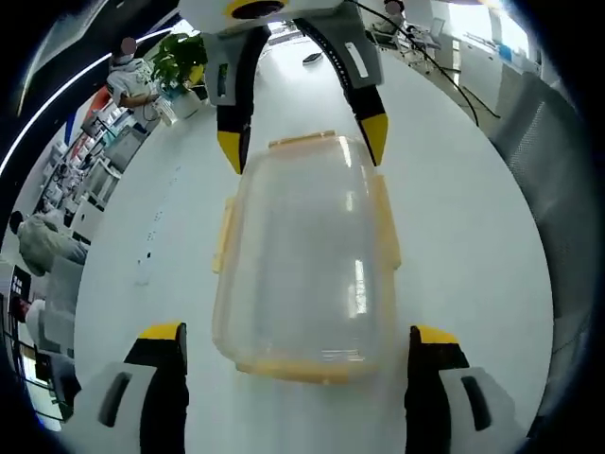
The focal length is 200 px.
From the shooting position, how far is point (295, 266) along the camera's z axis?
0.171 meters

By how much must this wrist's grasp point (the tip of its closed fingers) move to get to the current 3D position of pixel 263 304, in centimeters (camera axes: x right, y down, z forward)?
(-2.8, 0.9, 3.6)

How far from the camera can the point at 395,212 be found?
185 millimetres

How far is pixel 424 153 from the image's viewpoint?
0.207m

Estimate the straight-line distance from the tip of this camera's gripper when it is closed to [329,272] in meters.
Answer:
0.049

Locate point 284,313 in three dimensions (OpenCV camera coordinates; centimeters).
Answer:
(-1.3, 6.5, 15.4)

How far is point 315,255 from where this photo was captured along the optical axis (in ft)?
0.559

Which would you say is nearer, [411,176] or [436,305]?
[436,305]

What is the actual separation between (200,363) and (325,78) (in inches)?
24.26

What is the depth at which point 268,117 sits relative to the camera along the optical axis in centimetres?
35.2

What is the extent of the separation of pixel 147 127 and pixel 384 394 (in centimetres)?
184.8

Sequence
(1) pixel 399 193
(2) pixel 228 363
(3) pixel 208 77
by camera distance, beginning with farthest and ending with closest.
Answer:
1. (1) pixel 399 193
2. (2) pixel 228 363
3. (3) pixel 208 77

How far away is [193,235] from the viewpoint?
256 mm

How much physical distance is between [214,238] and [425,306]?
0.246 m

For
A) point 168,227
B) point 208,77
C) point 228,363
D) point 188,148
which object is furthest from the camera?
point 188,148

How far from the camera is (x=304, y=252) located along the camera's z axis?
17.4 cm

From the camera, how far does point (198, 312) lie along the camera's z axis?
198 millimetres

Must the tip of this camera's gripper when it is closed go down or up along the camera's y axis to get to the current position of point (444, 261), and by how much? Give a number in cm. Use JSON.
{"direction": "up", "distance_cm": 2.5}

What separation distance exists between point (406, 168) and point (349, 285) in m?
0.156

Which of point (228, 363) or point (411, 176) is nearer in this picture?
point (228, 363)

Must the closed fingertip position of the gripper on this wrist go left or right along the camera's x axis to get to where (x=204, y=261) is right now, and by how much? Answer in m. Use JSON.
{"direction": "left", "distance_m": 0.116}

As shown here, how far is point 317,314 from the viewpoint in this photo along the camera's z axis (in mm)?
148

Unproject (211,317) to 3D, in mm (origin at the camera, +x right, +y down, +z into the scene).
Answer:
(-97, 91, 191)

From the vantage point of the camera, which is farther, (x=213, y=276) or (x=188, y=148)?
(x=188, y=148)

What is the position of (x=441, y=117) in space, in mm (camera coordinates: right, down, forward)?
(239, -195, 230)

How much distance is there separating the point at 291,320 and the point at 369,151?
0.486ft

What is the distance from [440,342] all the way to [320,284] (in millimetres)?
106
